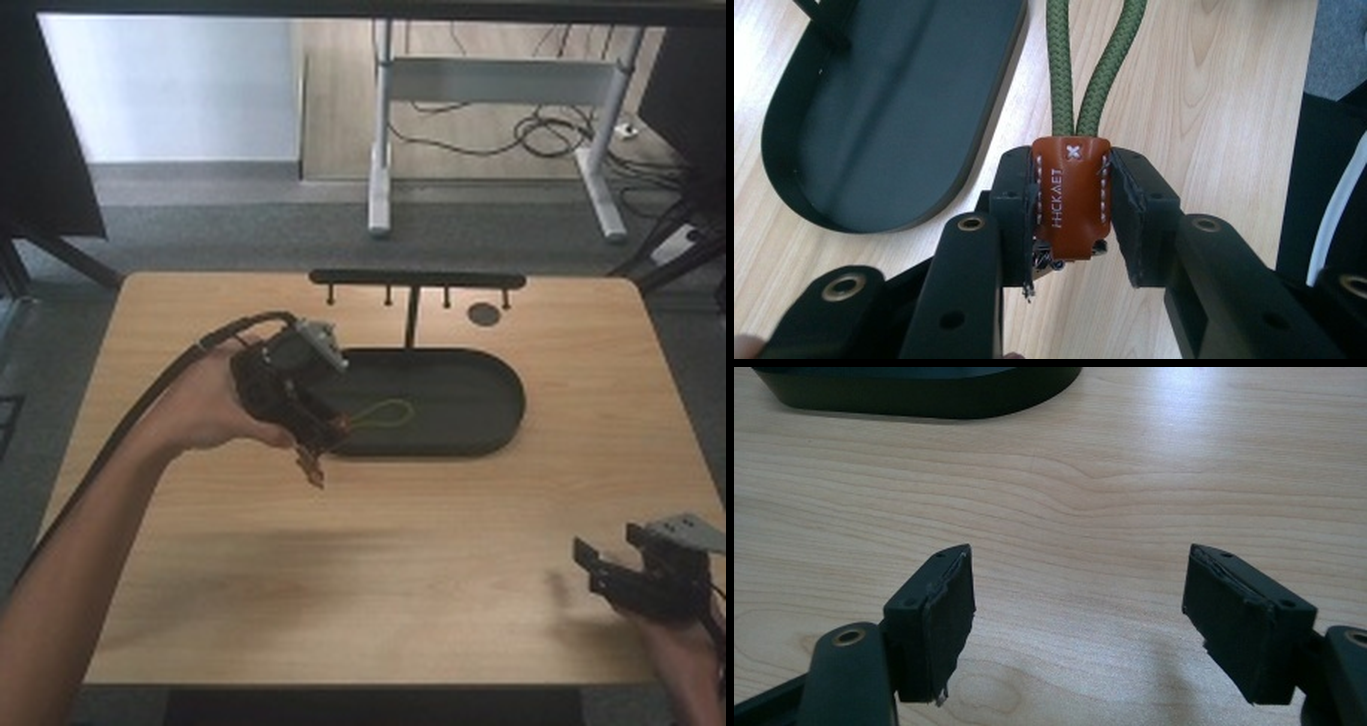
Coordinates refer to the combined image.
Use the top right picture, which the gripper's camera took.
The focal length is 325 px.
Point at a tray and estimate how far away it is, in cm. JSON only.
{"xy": [884, 128], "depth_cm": 27.3}
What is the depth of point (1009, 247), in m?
0.079
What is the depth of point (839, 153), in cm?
26.7
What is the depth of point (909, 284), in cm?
6.8
